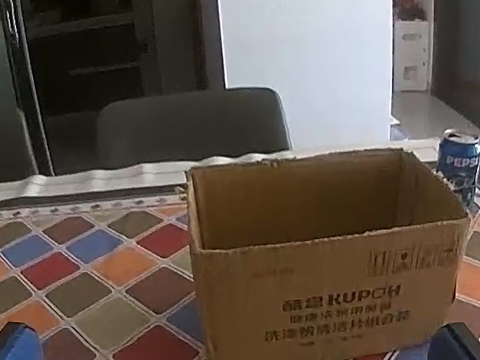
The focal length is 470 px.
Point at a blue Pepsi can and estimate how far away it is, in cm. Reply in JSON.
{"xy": [459, 157], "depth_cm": 59.5}
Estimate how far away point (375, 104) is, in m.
1.648
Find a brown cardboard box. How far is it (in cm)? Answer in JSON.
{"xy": [323, 257], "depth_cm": 35.5}
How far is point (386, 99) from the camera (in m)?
1.641
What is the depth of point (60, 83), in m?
3.351
